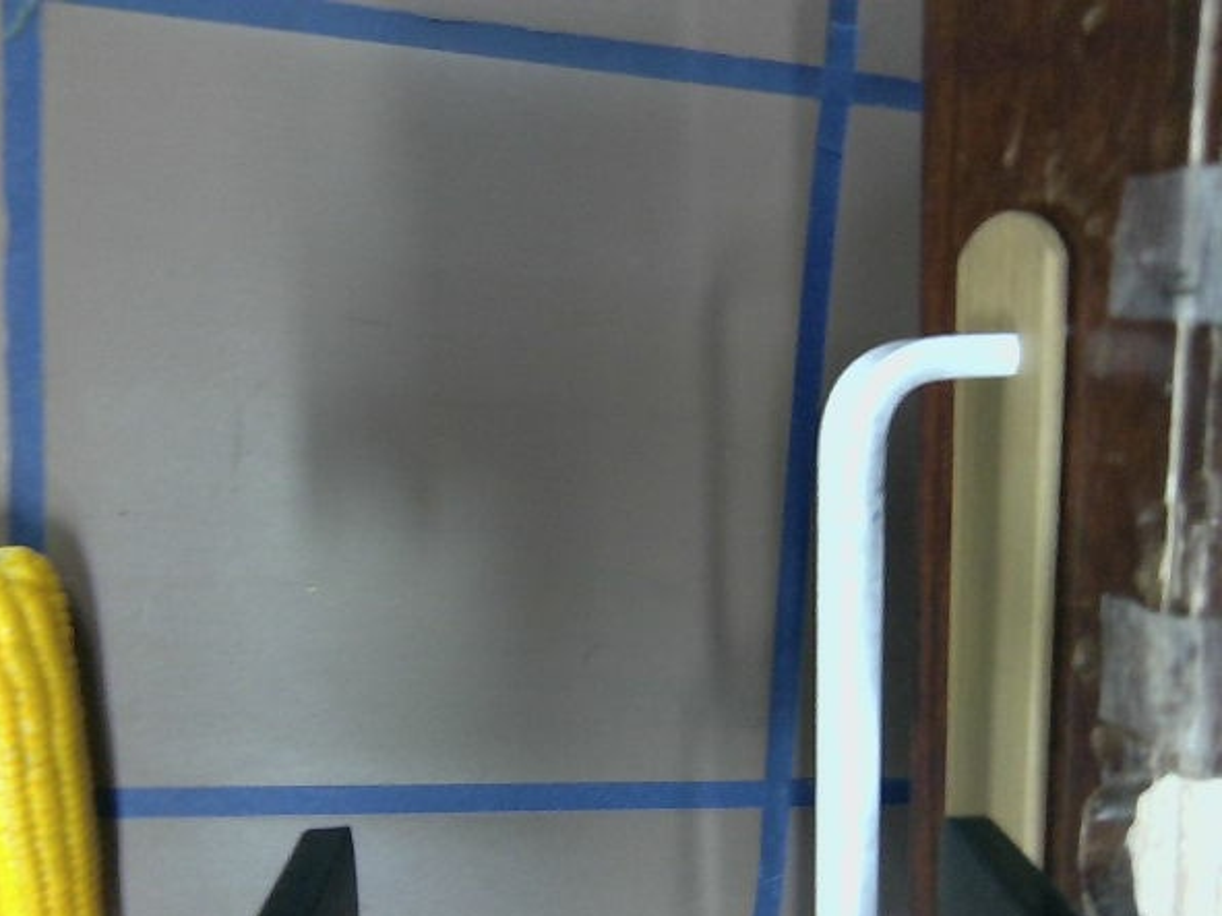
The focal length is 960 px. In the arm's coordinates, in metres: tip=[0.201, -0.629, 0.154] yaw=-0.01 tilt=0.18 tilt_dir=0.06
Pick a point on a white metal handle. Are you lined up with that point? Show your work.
White metal handle: at (894, 371)
Where the gripper would land: (519, 628)
Error right in the image ≈ 0.051 m
Error up in the image ≈ 0.078 m
Image right, in the arm's axes = (cos(yaw), sin(yaw)) = (cos(-0.01), sin(-0.01)) = (1.000, -0.010)
Image up, in the arm's axes = (-sin(yaw), cos(yaw)) = (0.010, 1.000)
Move = error right · image right + error up · image up = 0.051 · (1.000, -0.010) + 0.078 · (0.010, 1.000) = (0.052, 0.077) m
Target = tip + move = (0.201, -0.629) + (0.052, 0.077) = (0.253, -0.552) m
Length of the move = √(0.052² + 0.077²) = 0.093 m
Lined up (within 0.02 m)? 0.093 ≥ 0.02, so no
